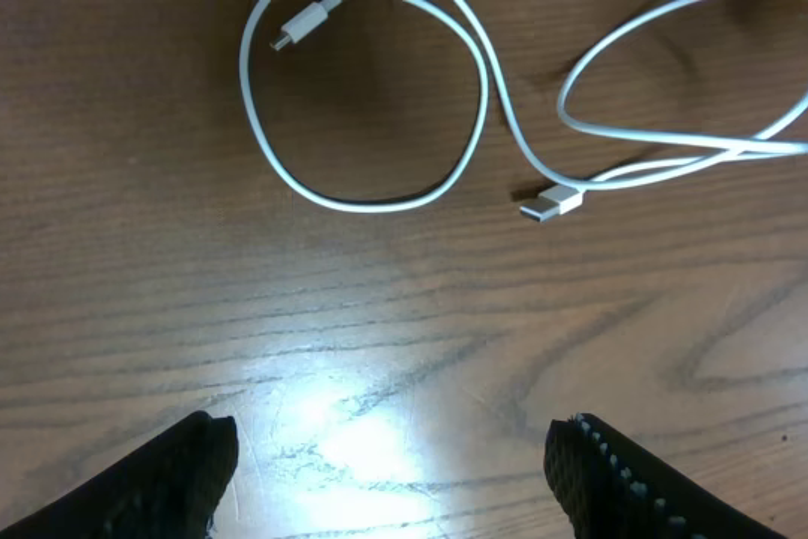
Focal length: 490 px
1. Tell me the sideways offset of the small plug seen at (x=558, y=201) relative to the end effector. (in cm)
7.3cm to the right
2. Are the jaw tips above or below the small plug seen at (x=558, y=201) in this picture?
below
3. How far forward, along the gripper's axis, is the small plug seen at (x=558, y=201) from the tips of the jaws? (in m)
0.136m
